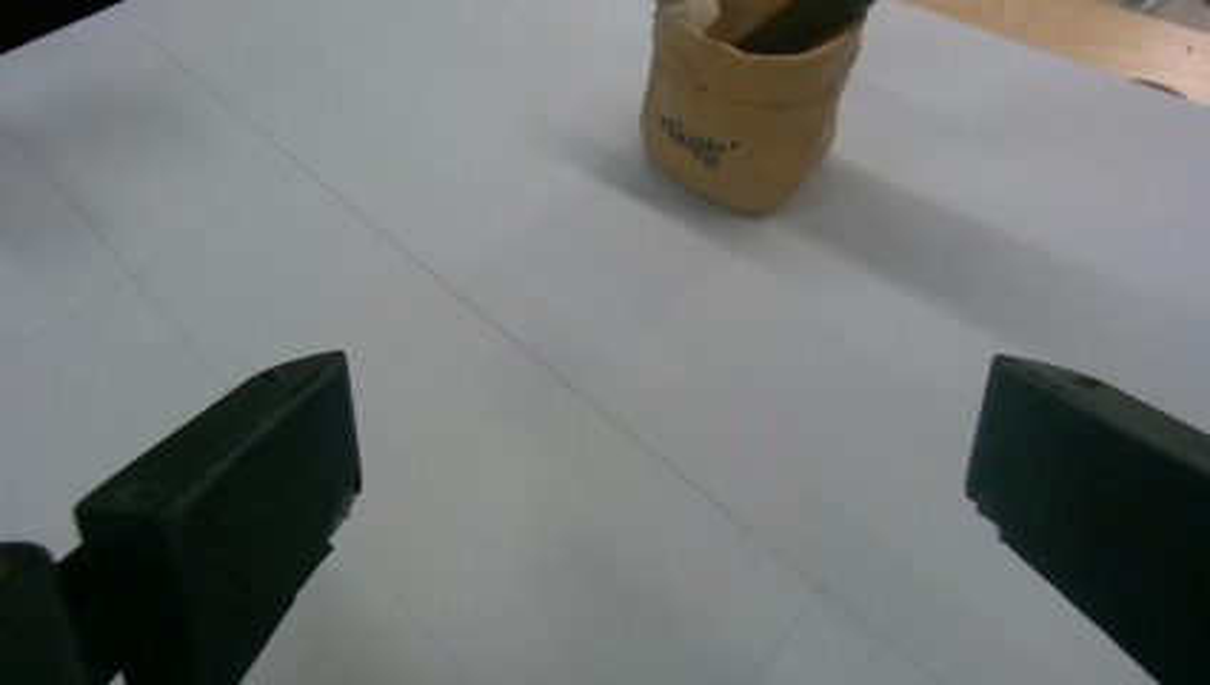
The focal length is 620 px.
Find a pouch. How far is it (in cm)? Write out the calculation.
Pixel: (743, 121)
Edges: (647, 83), (837, 111)
Apparent size = sqrt((837 - 647)^2 + (111 - 83)^2) = 192 px
True size ≈ 7.6 cm
Distance from the camera = focal length * true size / apparent size = 620 * 7.6 / 192 = 24.5 cm
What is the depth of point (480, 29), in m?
0.371
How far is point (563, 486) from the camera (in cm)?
21.6
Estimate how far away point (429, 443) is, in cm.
22.8
